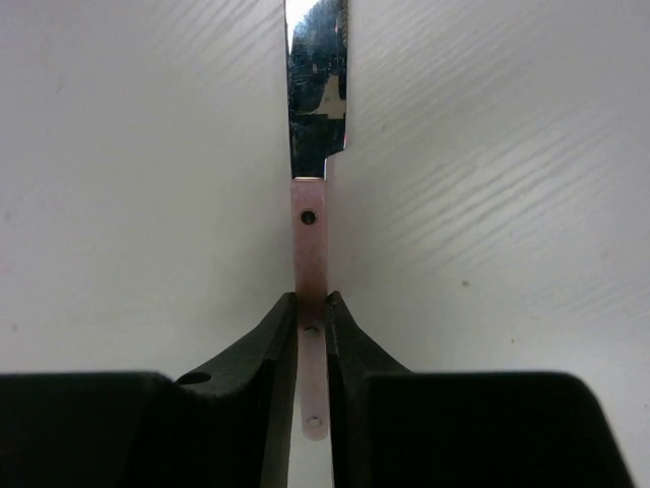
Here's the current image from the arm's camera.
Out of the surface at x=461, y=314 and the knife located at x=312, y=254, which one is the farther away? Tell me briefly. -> It would be the surface at x=461, y=314.
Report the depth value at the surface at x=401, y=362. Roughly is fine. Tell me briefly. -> Looks like 18 cm.
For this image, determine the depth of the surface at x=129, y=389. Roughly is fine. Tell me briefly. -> About 3 cm.
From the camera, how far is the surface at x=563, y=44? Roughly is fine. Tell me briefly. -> I'd say 12 cm.
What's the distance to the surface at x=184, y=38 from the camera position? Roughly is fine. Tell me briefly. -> About 12 cm.
